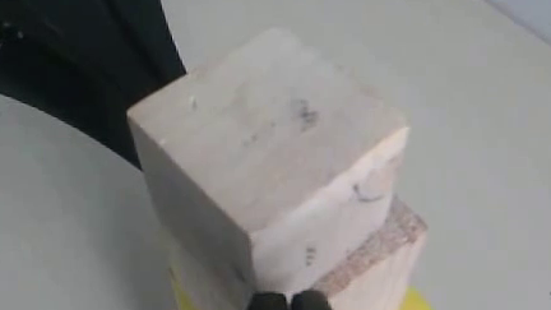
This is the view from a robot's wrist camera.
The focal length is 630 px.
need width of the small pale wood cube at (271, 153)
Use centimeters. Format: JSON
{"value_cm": 5}
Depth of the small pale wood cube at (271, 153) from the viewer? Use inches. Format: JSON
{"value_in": 5}
